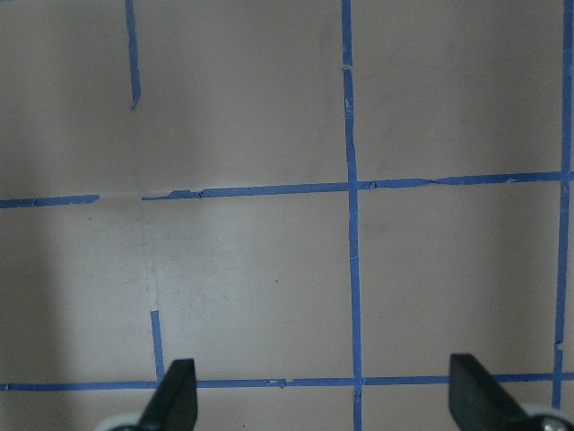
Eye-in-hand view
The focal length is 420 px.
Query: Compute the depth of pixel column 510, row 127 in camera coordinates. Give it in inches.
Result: 18 in
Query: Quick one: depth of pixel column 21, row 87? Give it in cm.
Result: 49 cm
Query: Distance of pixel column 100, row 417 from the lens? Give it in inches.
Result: 21 in
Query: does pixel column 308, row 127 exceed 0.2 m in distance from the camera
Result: yes
